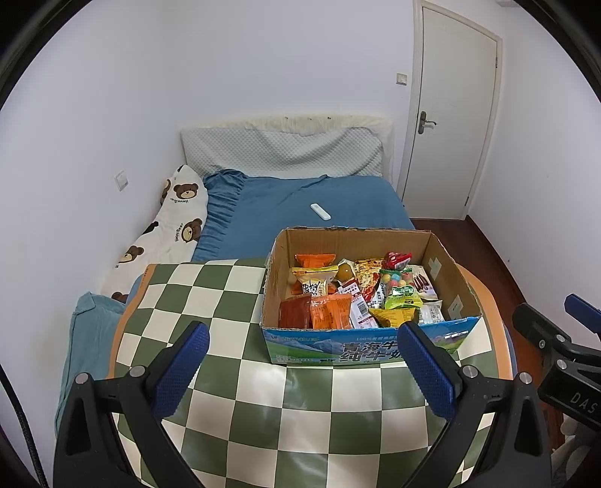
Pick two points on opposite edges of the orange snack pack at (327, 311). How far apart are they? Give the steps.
True size: about 6.6 cm
Endpoints: (310, 312), (349, 311)
Size in pixels = sqrt((349 - 310)^2 + (312 - 311)^2) = 39 px
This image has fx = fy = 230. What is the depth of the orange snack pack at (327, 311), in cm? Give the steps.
Depth = focal length * true size / size in pixels = 230 * 6.6 / 39 = 38.9 cm
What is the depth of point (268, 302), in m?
0.335
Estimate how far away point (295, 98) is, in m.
1.308
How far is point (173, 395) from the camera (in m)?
0.067
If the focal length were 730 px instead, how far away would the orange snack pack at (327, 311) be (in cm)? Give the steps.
Depth = focal length * true size / size in pixels = 730 * 6.6 / 39 = 123.5 cm
